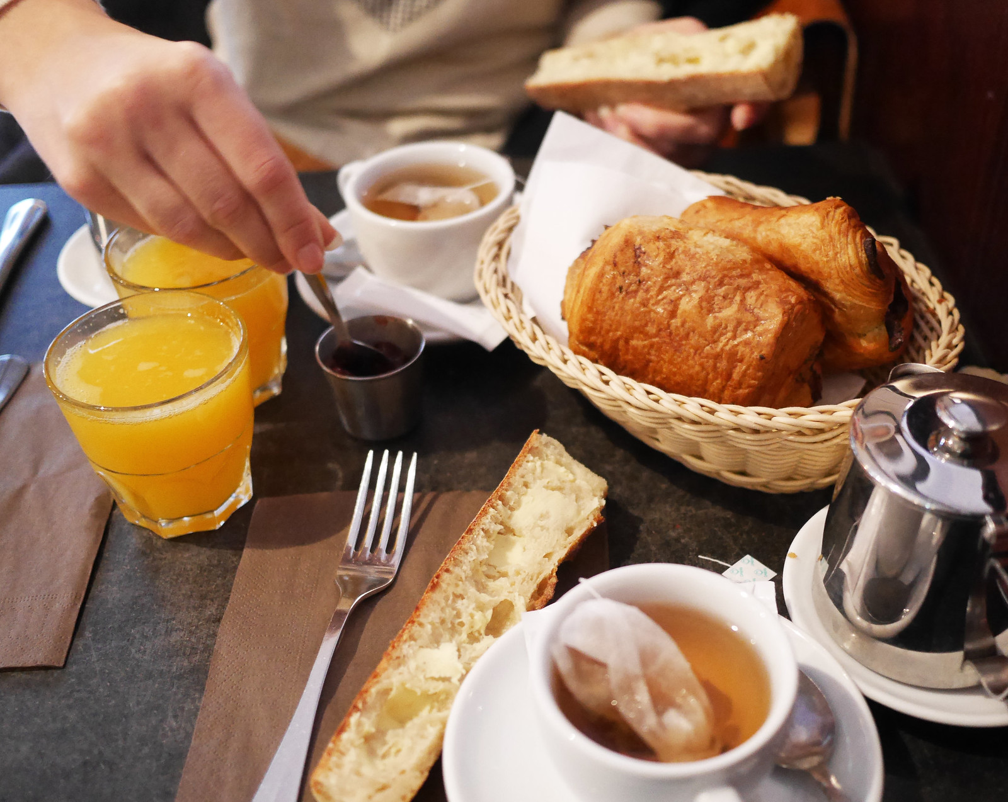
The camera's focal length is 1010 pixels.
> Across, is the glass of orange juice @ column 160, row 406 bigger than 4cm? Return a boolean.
true
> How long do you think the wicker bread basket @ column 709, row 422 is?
Around 20.5cm, longest side.
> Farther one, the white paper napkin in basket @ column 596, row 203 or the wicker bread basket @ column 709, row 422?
The white paper napkin in basket lies farther out.
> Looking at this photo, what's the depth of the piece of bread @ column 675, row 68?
It's roughly 62.4cm from the lens.
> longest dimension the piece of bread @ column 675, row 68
I make the piece of bread @ column 675, row 68 about 16.9cm.
